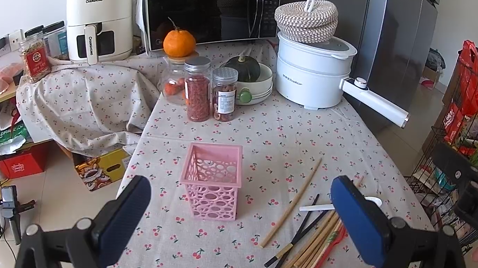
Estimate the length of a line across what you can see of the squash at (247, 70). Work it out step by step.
Actual size: about 8.7 cm
Edge pixels: (232, 57), (257, 79)
Size in the image = sqrt((257 - 232)^2 + (79 - 57)^2) = 33 px
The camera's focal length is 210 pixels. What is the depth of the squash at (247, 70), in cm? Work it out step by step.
Depth = focal length * actual size / size in the image = 210 * 8.7 / 33 = 55.4 cm
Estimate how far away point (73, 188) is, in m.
0.592
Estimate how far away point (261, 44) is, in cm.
76.2
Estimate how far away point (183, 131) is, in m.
0.460
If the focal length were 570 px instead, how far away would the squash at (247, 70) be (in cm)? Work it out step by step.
Depth = focal length * actual size / size in the image = 570 * 8.7 / 33 = 150.3 cm
